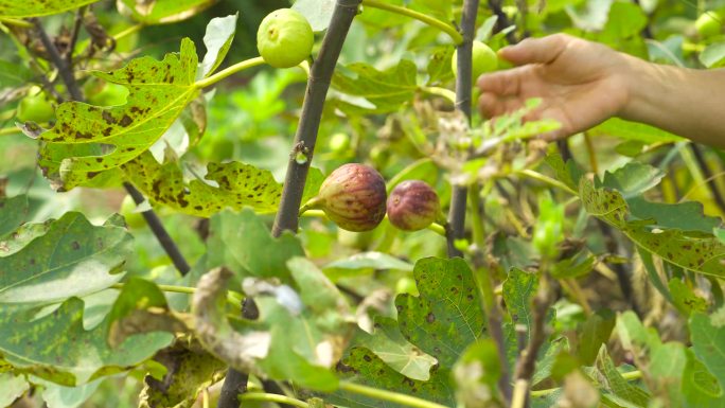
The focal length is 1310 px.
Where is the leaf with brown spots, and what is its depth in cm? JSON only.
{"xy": [208, 190], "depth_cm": 93.7}
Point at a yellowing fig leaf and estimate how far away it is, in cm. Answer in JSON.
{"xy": [122, 123], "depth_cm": 88.0}
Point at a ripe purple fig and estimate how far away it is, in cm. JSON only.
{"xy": [352, 197], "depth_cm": 87.5}
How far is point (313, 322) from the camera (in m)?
0.709
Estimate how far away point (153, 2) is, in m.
1.201
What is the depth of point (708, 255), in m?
0.927
